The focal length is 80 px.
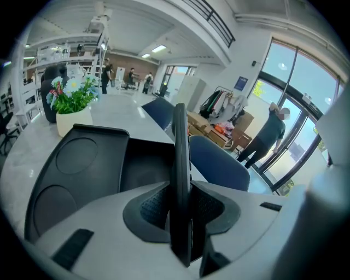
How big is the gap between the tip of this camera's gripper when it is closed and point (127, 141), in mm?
153

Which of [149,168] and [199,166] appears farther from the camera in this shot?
[199,166]

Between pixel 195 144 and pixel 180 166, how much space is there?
269 millimetres

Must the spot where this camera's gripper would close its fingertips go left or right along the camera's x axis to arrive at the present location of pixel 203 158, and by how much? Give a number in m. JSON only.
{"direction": "right", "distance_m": 0.099}

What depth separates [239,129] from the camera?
2.121 m

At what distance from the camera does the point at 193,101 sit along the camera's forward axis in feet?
11.596

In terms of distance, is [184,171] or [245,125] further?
[245,125]

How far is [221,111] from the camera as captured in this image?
2.534 metres

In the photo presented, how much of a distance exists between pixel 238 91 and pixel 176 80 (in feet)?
12.795

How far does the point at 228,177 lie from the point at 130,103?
2.551 feet

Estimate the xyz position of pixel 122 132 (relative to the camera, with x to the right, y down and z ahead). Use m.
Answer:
(-0.137, -0.021, 0.183)

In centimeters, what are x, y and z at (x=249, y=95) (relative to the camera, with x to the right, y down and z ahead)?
(253.7, -158.7, 213.5)

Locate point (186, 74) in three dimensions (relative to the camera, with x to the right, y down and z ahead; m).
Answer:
(0.546, -3.852, 4.020)

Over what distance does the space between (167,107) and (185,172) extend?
50.6 centimetres

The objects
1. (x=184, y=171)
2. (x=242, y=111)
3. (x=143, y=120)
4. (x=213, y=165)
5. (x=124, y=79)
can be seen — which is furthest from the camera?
(x=124, y=79)

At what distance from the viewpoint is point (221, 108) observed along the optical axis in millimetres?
2418

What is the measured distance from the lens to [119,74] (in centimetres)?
449.9

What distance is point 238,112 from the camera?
80.83 inches

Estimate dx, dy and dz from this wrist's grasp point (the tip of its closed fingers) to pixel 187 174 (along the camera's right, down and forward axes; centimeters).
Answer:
(0.5, -0.9, -0.9)

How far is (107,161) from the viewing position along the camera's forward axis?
127mm

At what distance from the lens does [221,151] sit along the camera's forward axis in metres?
0.316

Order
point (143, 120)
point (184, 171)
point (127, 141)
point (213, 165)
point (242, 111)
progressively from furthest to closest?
point (242, 111)
point (143, 120)
point (213, 165)
point (127, 141)
point (184, 171)

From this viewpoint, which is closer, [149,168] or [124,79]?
[149,168]

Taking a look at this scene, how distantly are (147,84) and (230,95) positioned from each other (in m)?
5.724

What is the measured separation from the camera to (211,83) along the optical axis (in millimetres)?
2918

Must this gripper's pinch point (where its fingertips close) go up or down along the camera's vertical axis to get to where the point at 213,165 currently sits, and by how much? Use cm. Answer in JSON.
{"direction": "down", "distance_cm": 4.7}

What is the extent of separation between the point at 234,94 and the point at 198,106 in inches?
66.94
